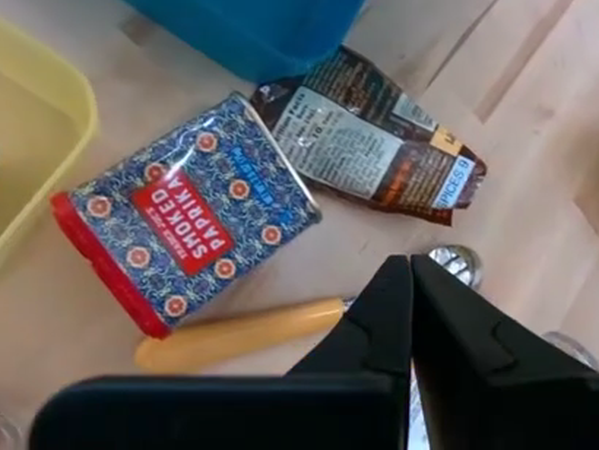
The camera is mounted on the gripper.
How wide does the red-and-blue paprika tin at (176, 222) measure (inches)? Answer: about 3.1 in
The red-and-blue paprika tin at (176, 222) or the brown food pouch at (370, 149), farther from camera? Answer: the brown food pouch
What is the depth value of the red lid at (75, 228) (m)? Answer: about 0.162 m
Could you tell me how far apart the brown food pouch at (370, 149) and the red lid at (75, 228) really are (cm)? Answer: about 13.6 cm
